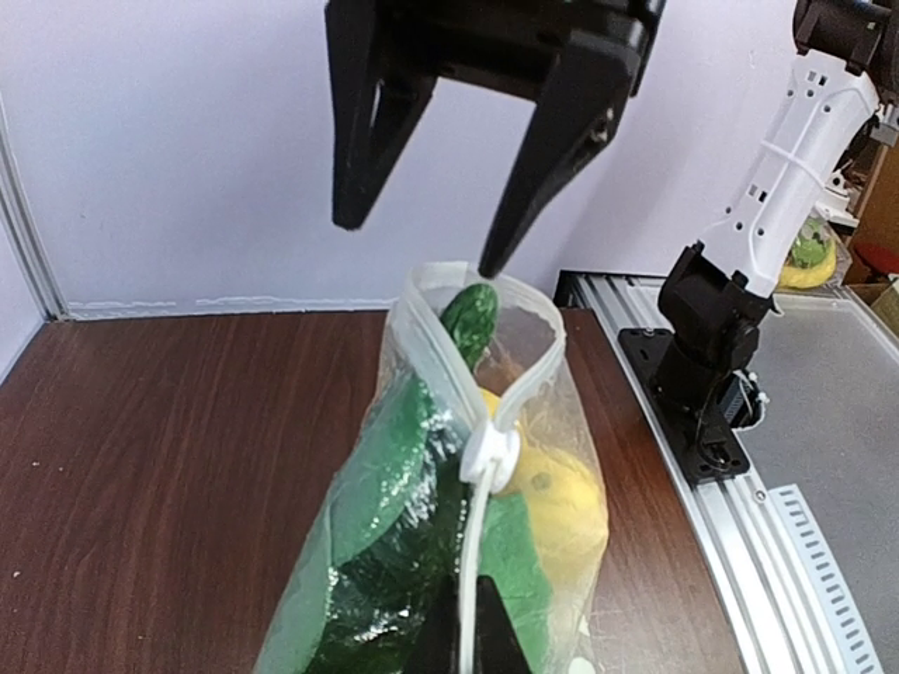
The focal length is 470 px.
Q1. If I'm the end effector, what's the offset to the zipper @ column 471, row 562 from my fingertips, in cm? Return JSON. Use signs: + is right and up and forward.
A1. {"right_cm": 0.1, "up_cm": 1.5, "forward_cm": -0.3}

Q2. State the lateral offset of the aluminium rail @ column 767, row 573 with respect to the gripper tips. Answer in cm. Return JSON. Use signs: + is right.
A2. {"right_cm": 23.8}

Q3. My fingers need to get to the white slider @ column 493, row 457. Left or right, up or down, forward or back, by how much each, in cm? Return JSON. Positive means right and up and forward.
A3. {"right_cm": 0.6, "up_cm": 2.2, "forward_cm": 2.2}

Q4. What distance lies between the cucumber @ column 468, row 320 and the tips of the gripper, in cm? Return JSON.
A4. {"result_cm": 7.8}

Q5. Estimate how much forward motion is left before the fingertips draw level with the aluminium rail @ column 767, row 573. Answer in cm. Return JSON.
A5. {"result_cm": 13.2}

